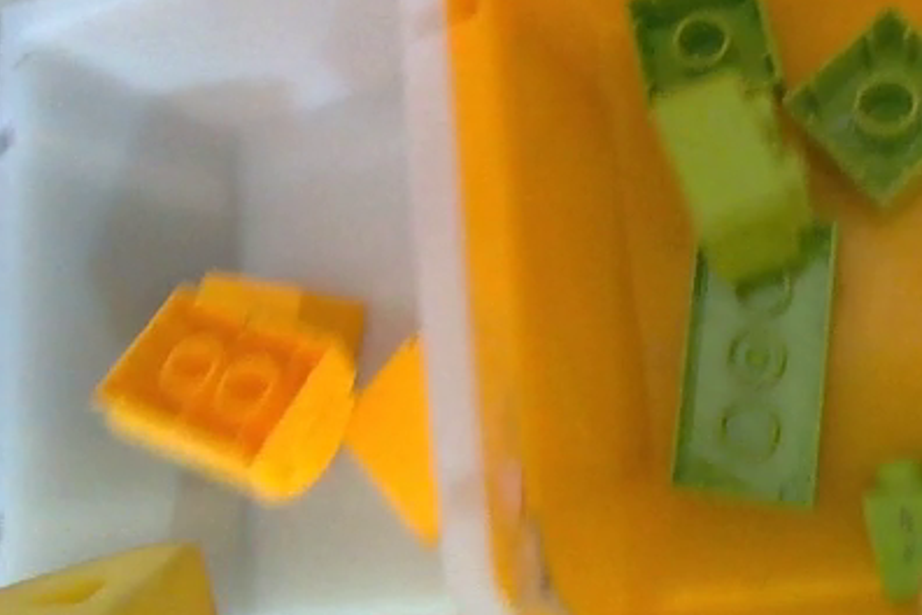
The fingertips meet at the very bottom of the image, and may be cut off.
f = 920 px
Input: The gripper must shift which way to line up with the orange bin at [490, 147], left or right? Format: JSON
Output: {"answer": "left"}
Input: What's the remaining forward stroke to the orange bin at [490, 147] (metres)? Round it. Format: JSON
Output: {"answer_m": 0.09}
